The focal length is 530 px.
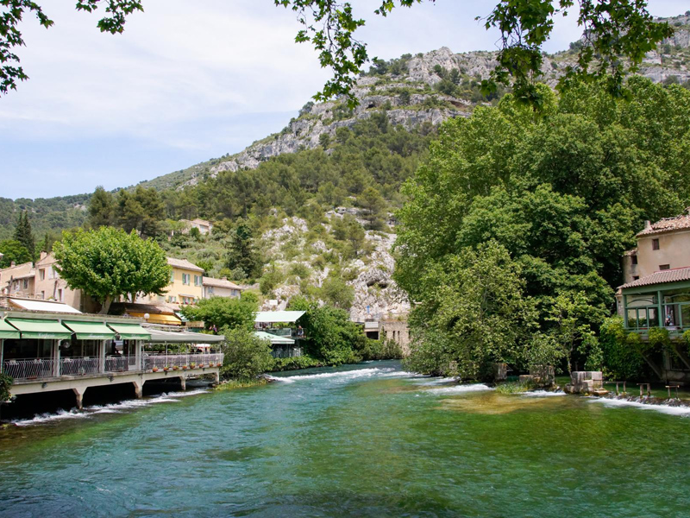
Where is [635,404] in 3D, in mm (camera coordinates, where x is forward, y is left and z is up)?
(21188, -11605, -5813)

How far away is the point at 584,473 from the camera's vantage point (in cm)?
1210

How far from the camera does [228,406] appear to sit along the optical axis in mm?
25843

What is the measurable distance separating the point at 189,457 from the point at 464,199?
29.3 meters

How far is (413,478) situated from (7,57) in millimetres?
11446

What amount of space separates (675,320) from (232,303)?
1315 inches

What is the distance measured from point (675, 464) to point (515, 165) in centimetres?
2607

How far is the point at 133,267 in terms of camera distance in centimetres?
4106

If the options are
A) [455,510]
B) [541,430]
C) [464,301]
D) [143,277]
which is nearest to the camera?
[455,510]

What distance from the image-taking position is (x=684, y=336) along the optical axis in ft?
74.6

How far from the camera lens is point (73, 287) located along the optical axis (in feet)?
136

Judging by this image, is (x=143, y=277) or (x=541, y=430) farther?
(x=143, y=277)

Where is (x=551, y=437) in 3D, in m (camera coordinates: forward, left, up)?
(15.89, -6.19, -5.34)

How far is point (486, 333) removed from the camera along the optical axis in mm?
31141

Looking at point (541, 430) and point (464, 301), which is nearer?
point (541, 430)

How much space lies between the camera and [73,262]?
1562 inches

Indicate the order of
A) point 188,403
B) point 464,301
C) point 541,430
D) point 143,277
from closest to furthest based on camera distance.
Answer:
point 541,430 < point 188,403 < point 464,301 < point 143,277

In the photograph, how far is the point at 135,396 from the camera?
95.8ft

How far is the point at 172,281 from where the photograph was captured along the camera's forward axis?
54.7m

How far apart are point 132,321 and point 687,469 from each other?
26.0m

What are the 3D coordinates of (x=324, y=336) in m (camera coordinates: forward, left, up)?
(57.91, 2.22, -8.44)

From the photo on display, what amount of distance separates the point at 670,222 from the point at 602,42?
26401 millimetres

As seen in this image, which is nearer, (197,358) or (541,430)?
(541,430)
